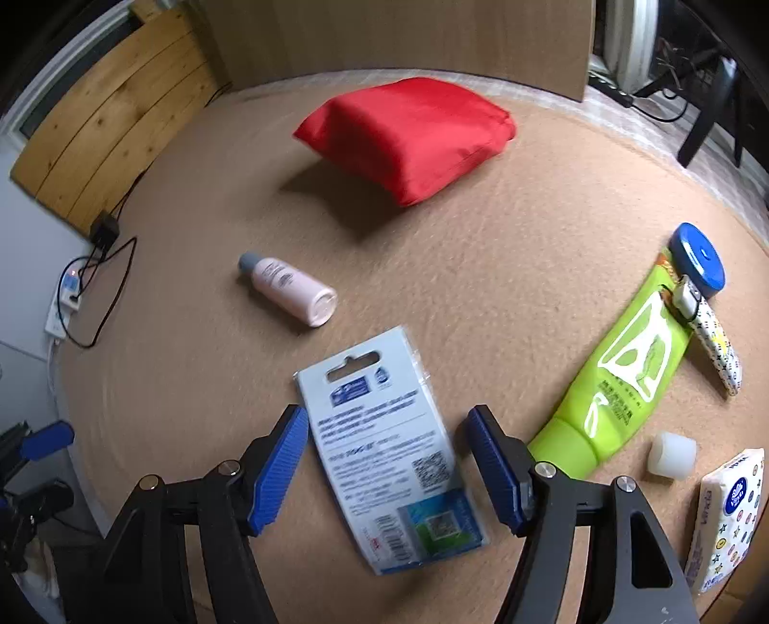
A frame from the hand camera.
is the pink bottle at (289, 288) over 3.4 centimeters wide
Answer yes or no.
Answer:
No.
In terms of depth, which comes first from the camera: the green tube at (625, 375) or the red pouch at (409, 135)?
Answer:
The green tube.
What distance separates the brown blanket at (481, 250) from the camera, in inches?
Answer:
About 5.7 inches.
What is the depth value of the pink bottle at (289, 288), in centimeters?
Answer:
About 14.3 centimeters.
